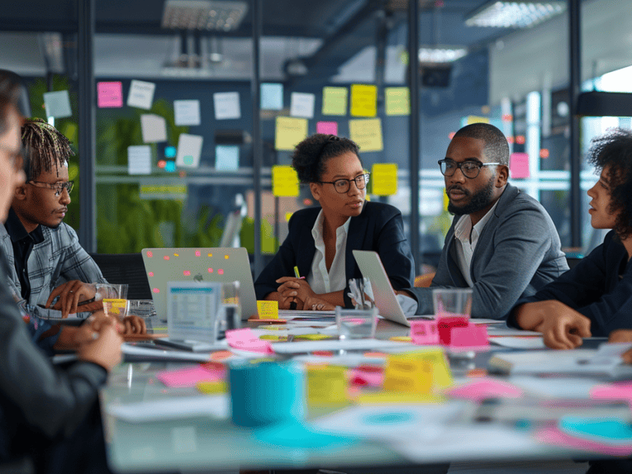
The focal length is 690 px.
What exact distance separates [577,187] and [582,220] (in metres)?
0.26

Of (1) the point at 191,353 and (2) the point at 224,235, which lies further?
(2) the point at 224,235

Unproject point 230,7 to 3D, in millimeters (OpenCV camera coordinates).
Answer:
(-616, -1661, 5039)

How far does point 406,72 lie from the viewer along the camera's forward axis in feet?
16.9

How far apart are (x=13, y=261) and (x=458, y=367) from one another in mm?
1526

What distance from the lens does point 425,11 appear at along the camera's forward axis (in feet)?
17.0

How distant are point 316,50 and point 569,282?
3554mm

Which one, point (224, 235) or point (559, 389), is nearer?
point (559, 389)

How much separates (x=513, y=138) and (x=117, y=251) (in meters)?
3.07

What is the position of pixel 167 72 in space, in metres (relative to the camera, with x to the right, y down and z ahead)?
(-1.08, -1.20, 5.06)

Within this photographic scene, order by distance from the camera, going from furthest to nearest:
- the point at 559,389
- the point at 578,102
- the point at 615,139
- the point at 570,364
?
the point at 578,102 → the point at 615,139 → the point at 570,364 → the point at 559,389

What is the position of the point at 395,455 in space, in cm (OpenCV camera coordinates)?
(9, 25, 80)

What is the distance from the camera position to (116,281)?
112 inches

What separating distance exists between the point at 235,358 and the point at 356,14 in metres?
4.29

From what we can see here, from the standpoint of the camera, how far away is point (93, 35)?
4865 mm

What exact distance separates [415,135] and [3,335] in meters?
4.45

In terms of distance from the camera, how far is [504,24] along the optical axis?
5377 millimetres

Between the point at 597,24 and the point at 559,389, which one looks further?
the point at 597,24

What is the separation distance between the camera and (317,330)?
1.83m

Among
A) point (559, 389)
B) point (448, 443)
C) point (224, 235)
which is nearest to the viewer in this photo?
point (448, 443)

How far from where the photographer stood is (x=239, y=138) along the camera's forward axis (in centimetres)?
507

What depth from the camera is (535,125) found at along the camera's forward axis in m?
5.33

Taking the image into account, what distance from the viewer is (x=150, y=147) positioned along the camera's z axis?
16.5ft
